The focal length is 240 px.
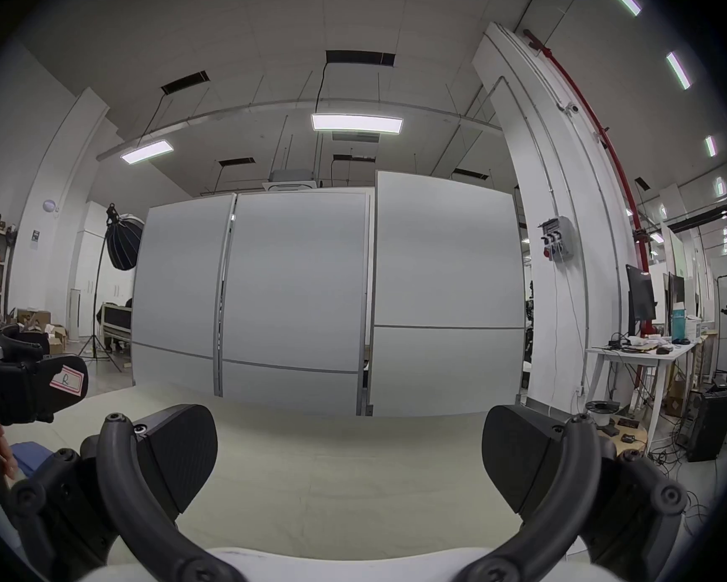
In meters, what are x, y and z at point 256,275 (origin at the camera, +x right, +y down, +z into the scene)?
(-0.715, -0.110, 1.484)

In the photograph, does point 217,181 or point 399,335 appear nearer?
point 399,335

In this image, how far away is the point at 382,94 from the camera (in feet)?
12.494

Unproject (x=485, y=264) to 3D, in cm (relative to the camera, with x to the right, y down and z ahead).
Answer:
(87.6, -19.2, 157.5)

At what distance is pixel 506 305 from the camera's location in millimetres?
1550

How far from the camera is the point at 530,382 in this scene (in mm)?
2055

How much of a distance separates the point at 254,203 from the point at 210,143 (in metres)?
5.994

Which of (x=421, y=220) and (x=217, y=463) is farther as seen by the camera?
(x=421, y=220)

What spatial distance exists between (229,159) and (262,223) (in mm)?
6565

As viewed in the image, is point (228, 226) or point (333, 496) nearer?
point (333, 496)

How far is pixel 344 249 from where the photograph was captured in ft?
5.030

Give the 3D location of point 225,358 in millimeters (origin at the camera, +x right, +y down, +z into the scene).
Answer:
(-931, 458, 1399)

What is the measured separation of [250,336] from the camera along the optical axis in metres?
1.431

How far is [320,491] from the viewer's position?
470mm

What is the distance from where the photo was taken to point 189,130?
4.208 metres

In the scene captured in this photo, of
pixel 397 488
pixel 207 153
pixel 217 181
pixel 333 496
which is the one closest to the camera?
pixel 333 496

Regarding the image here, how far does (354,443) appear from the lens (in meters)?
0.763

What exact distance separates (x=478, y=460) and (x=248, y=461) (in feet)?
2.444

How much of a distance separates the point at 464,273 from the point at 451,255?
0.153 m

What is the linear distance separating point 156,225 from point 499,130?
533.4cm

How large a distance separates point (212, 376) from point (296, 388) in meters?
0.619

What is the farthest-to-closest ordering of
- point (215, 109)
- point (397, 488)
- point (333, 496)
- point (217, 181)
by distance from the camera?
point (217, 181) → point (215, 109) → point (397, 488) → point (333, 496)

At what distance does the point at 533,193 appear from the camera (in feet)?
6.908
